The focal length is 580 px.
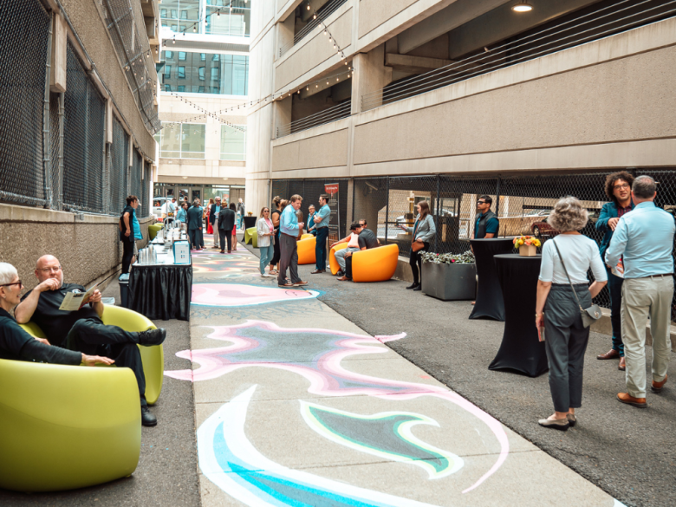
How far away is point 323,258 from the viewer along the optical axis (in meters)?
15.1

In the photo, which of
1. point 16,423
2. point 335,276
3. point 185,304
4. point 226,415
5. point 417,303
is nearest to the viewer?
point 16,423

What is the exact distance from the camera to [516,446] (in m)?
4.27

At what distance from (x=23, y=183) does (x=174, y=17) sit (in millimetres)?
45447

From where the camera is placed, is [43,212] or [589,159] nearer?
[43,212]

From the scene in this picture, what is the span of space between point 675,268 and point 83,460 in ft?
24.1

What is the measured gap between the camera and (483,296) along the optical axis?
907 centimetres

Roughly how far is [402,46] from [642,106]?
1010 cm

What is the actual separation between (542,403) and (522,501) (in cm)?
187

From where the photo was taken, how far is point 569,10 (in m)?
12.5

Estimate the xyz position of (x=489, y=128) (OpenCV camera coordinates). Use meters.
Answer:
(2.96, -2.44, 11.42)

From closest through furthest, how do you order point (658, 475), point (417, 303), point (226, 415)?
1. point (658, 475)
2. point (226, 415)
3. point (417, 303)

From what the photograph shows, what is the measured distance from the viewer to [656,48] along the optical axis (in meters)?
7.85

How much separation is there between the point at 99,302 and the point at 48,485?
1.58m

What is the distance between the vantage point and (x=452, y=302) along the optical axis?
10664mm

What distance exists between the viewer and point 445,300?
10.8 metres

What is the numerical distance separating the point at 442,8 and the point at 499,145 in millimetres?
4139

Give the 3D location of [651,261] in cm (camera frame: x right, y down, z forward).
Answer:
(276, 7, 514)

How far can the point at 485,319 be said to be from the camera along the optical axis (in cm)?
902

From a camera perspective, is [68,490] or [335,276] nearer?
[68,490]

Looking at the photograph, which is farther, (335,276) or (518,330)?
(335,276)

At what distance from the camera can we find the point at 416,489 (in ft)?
11.7

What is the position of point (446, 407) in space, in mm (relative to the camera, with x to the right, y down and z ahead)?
(944, 1339, 5070)
